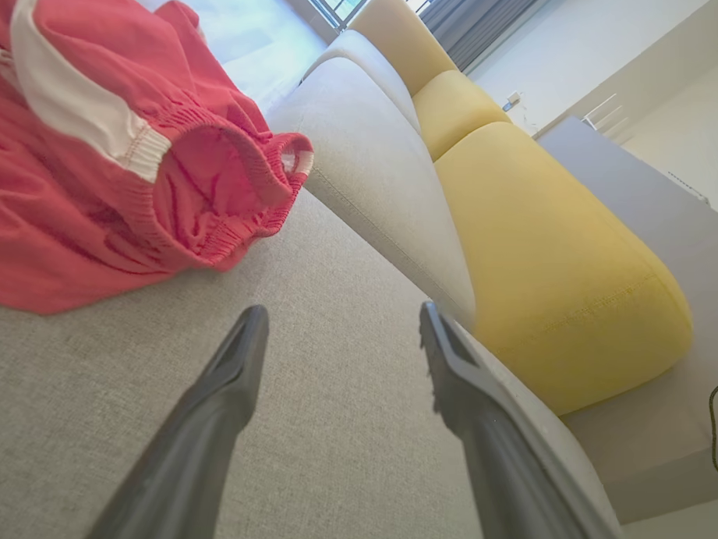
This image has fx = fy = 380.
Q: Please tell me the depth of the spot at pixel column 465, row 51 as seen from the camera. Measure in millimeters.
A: approx. 3376 mm
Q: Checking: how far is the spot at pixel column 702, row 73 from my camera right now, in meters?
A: approx. 1.679 m
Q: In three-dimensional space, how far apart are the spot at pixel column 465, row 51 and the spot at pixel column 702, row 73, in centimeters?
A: approx. 207.1 cm
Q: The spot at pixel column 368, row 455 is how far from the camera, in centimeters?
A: approx. 26.2 cm
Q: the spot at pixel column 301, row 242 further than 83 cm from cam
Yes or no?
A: no
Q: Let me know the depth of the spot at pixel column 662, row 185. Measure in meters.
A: approx. 1.178 m
